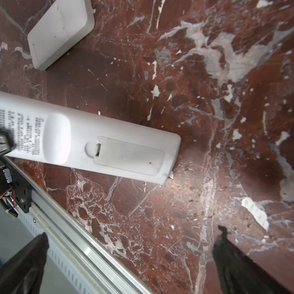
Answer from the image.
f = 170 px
1. how far left-right is the white remote control located at (64, 132) relative to the hand
50 mm to the left
2. From the fingertips, how far forward (along the gripper axis) is the white remote control located at (64, 132)?
64 mm
3. How much do I need to move up or down, in my own frame, to center the gripper on the white remote control located at (64, 132)?
37 mm up
